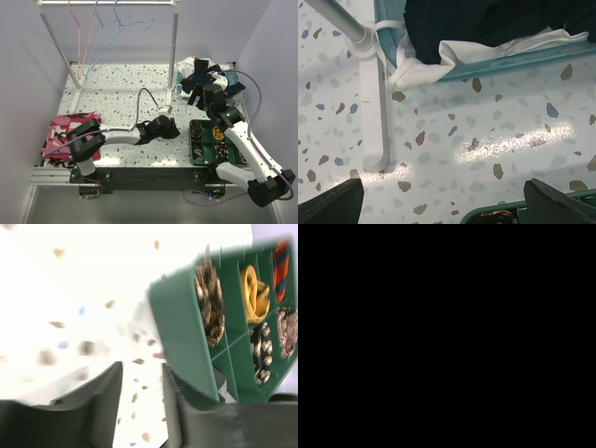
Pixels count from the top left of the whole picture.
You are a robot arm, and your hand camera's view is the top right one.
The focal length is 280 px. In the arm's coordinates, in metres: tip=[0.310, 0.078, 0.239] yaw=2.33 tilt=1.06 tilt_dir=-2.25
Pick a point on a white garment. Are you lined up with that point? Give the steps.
White garment: at (497, 50)
Going straight down, the gripper lands at: (485, 193)
Gap right in the image ~ 0.025 m
Gap up in the image ~ 0.150 m
Image right, in the arm's axes = (cos(yaw), sin(yaw)) = (cos(2.33), sin(2.33)) = (-0.688, 0.725)
Image up, in the arm's axes = (-sin(yaw), cos(yaw)) = (-0.725, -0.688)
Move = gap right * image right + gap up * image up = 0.025 * (-0.688, 0.725) + 0.150 * (-0.725, -0.688) = (-0.126, -0.085) m
Target = tip + move = (0.310, 0.078) + (-0.126, -0.085) = (0.184, -0.007) m
Distance to move = sqrt((-0.126)**2 + (-0.085)**2) = 0.152 m
Lined up (within 0.02 m)? 0.152 >= 0.02, so no
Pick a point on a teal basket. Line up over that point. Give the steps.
Teal basket: at (526, 62)
Going straight down, the gripper lands at: (485, 193)
Gap right in the image ~ 0.055 m
Gap up in the image ~ 0.133 m
Image right, in the arm's axes = (cos(yaw), sin(yaw)) = (cos(2.33), sin(2.33)) = (-0.688, 0.725)
Image up, in the arm's axes = (-sin(yaw), cos(yaw)) = (-0.725, -0.688)
Move = gap right * image right + gap up * image up = 0.055 * (-0.688, 0.725) + 0.133 * (-0.725, -0.688) = (-0.134, -0.052) m
Target = tip + move = (0.310, 0.078) + (-0.134, -0.052) = (0.176, 0.026) m
Distance to move = sqrt((-0.134)**2 + (-0.052)**2) = 0.144 m
Lined up before moving (within 0.02 m)? 0.144 >= 0.02, so no
